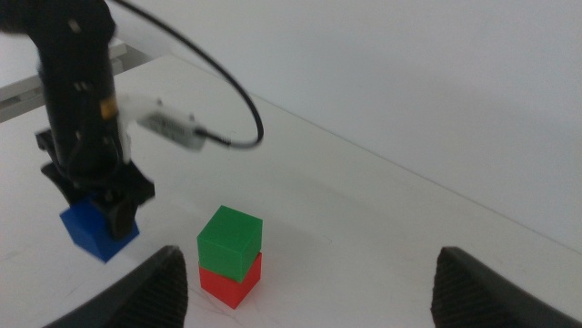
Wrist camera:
- Give me the depth of the spot at x=313, y=308. Report lengths in cm.
= 47.6
- What's the range from the camera to the spot at x=416, y=242? Report lengths in cm.
= 56.1
- Compute the depth of the spot at x=276, y=285 in camera coordinates. Report lengths in cm.
= 49.3
- Quick one: depth of the spot at x=26, y=123? Report lengths in cm.
= 67.5
